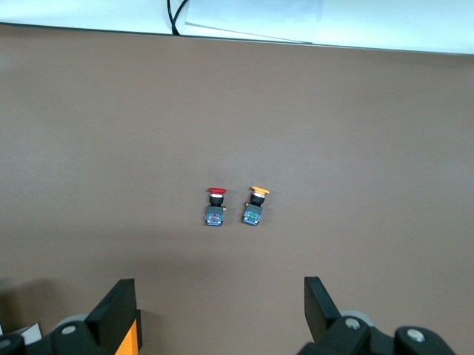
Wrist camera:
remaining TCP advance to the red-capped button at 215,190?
Roughly 43.3 centimeters
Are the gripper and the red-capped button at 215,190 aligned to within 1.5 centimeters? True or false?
False
